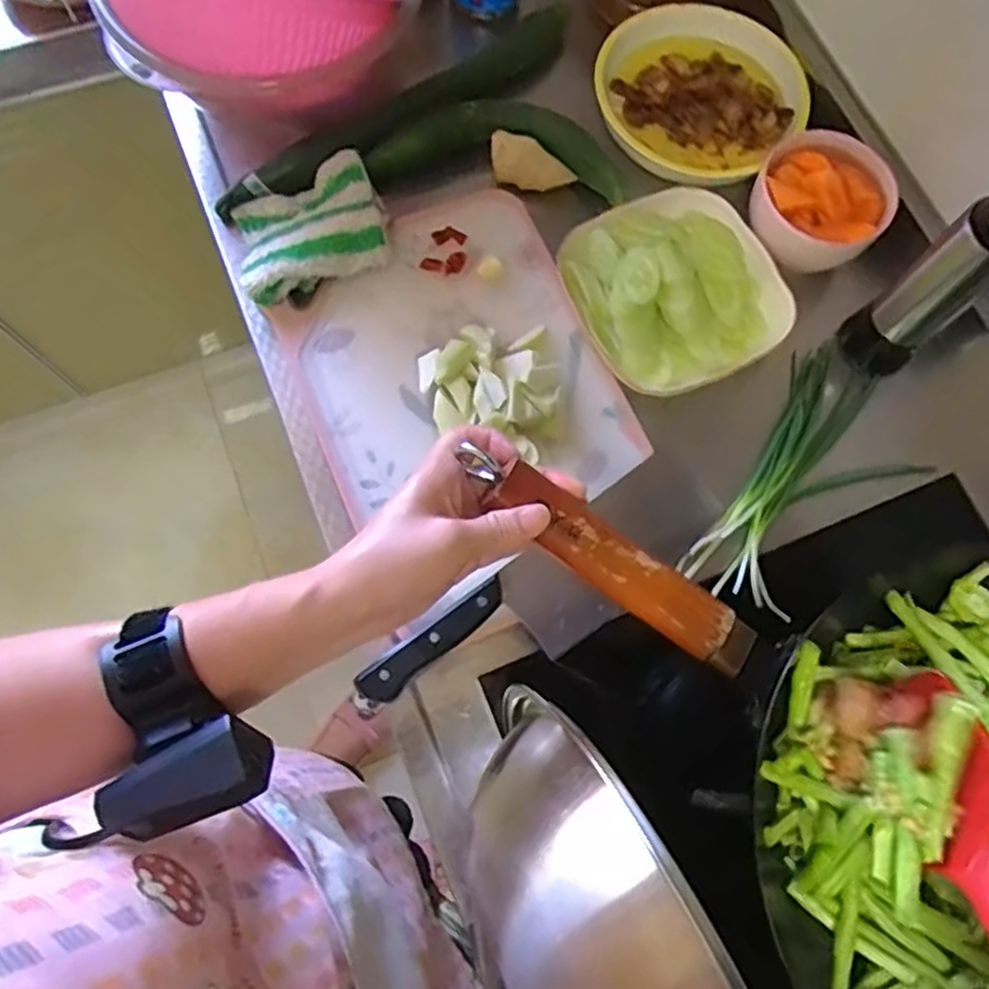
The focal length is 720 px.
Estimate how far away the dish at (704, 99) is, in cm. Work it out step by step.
Edges: (595, 95), (811, 95)
Real size ≈ 20.4 cm
Apparent size = 811 − 595 = 216 px
Depth = focal length × real size ÷ apparent size = 720 × 20.4 ÷ 216 = 68.0 cm
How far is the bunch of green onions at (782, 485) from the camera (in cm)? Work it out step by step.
Edges: (878, 379), (686, 575)
Real size ≈ 22.7 cm
Apparent size = √((878 − 686)² + (575 − 379)²) = 274 px
Depth = focal length × real size ÷ apparent size = 720 × 22.7 ÷ 274 = 59.6 cm
